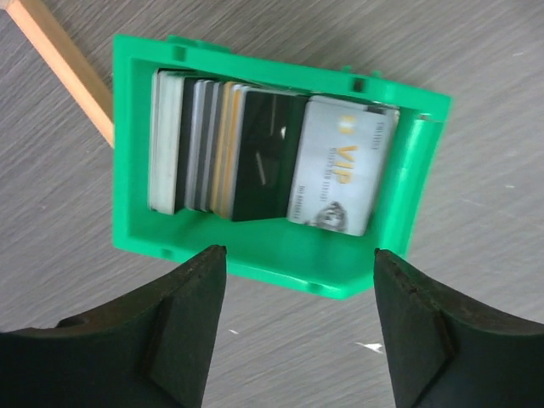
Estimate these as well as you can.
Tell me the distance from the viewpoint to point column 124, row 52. 0.193 metres
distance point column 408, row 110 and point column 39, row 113 0.277 metres
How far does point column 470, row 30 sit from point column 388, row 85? 0.099 metres
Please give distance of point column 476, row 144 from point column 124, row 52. 0.221 metres
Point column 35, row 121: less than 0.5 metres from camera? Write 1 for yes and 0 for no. 1
